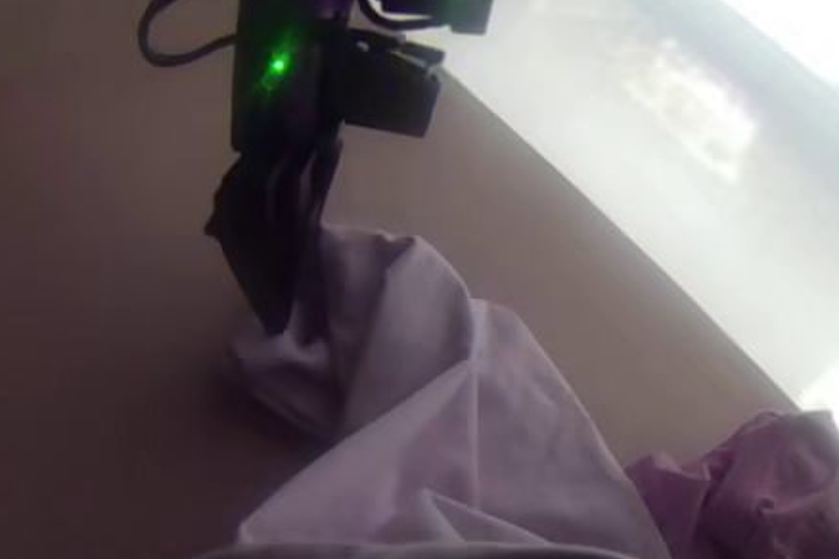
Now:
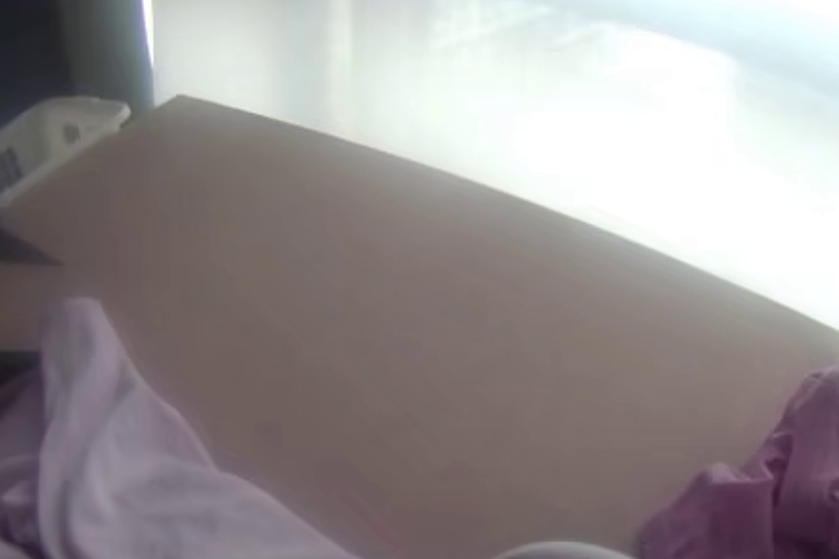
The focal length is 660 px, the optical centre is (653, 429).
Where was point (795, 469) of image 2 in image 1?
[732, 480]
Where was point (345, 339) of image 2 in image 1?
[369, 222]
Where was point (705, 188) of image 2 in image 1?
[716, 231]
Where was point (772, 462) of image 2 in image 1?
[713, 468]
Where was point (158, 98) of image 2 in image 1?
out of view
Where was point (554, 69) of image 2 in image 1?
[632, 73]
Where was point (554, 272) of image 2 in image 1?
[568, 245]
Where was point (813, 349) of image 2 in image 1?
[762, 401]
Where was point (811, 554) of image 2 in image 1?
[722, 554]
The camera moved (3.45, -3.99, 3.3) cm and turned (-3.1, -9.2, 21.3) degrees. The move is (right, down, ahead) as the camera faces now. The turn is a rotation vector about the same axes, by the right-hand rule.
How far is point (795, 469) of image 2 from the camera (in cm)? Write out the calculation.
Match in image 1: (732, 480)
Lens distortion: small
With the camera's turn undone = (732, 480) rotated by (3.1, 9.2, -21.3) degrees = (847, 393)
Disparity in y = 393 - 469 = -76 px
Pixels from centre = 393 - 429 = -36 px
Depth = (focal length · move down - pixels from centre · move ahead) / disparity = (660 · (-3.99) - (-36) · 3.3) / (-76) = (-2633.4 - (-118.8)) / (-76) = -2514.6 / (-76) = 33.1 cm
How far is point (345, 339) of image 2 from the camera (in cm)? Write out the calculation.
Match in image 1: (369, 222)
Lens distortion: too large to triangulate
Estimated depth ≈ 43.5 cm
